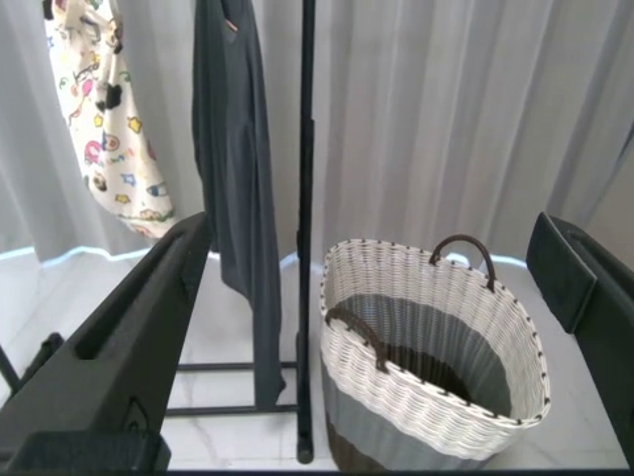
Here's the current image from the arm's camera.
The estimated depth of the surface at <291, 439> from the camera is 1.0 metres.
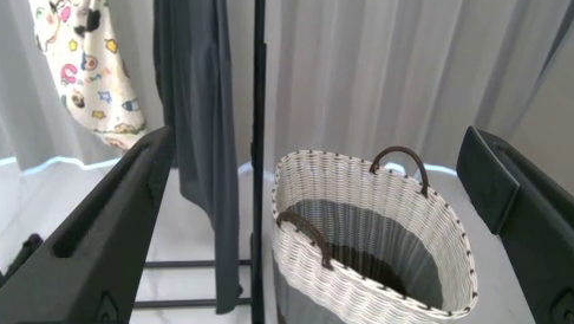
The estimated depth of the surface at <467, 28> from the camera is 1.4 metres.
